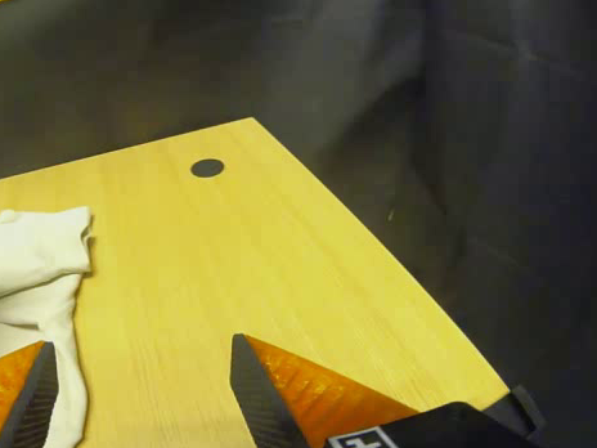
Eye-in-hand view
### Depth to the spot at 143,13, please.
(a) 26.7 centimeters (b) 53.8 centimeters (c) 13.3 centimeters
(b) 53.8 centimeters

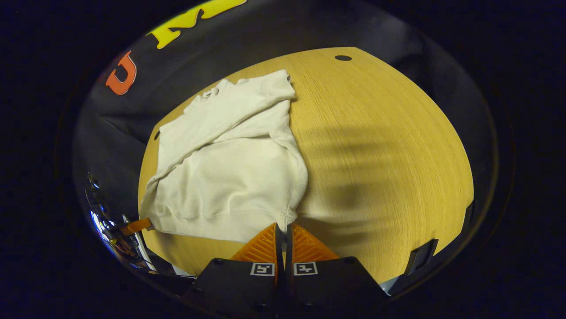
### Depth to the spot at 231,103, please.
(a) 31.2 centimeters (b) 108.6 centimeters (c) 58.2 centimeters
(a) 31.2 centimeters

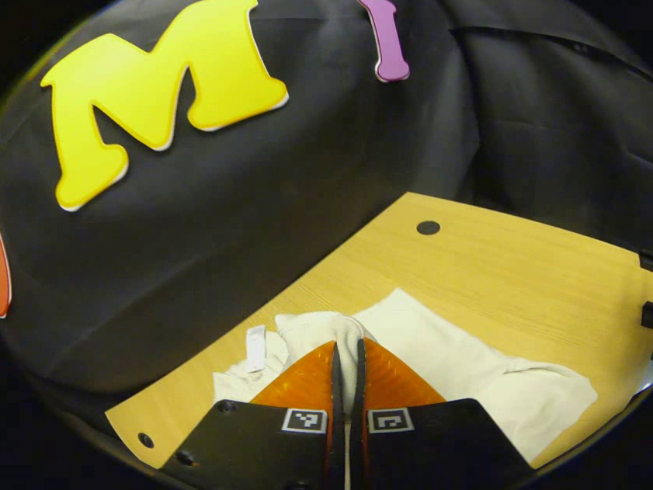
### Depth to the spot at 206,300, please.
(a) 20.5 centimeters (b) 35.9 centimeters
(b) 35.9 centimeters

